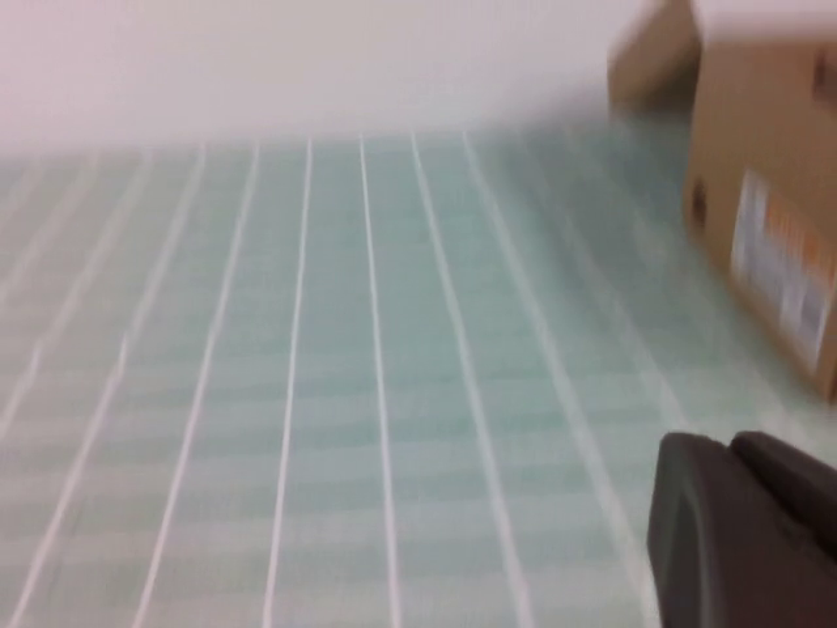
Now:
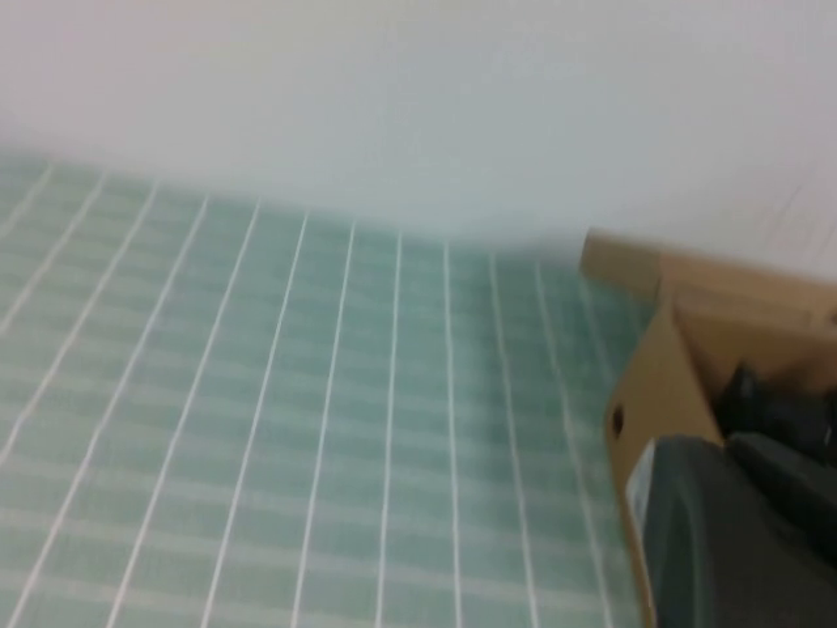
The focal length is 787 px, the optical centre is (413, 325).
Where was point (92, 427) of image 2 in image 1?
[119, 329]
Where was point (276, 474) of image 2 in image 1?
[330, 326]
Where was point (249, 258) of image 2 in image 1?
[257, 184]
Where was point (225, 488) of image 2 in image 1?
[276, 346]
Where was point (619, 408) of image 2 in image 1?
[698, 187]
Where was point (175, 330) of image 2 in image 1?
[192, 245]
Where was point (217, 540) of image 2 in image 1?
[278, 387]
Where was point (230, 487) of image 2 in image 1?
[282, 344]
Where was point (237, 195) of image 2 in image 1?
[233, 144]
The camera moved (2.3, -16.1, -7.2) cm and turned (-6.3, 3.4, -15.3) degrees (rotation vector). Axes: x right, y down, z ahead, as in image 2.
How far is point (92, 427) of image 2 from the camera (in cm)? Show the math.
Same point in image 1: (119, 329)
Lens distortion: small
Corrected for the turn = (119, 329) rotated by (6.3, -3.4, 15.3) degrees = (83, 155)
Disparity in y = 155 - 427 = -272 px
Pixels from centre = 155 - 325 = -170 px
Depth = (focal length * move down - pixels from centre * move ahead) / disparity = (787 * (-16.1) - (-170) * (-7.2)) / (-272) = (-12670.7 - 1224) / (-272) = -13894.7 / (-272) = 51.1 cm
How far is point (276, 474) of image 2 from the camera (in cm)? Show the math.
Same point in image 1: (330, 326)
Lens distortion: small
Corrected for the turn = (330, 326) rotated by (6.3, -3.4, 15.3) degrees = (296, 211)
Disparity in y = 211 - 474 = -263 px
Pixels from centre = 211 - 325 = -114 px
Depth = (focal length * move down - pixels from centre * move ahead) / disparity = (787 * (-16.1) - (-114) * (-7.2)) / (-263) = (-12670.7 - 820.8) / (-263) = -13491.5 / (-263) = 51.3 cm
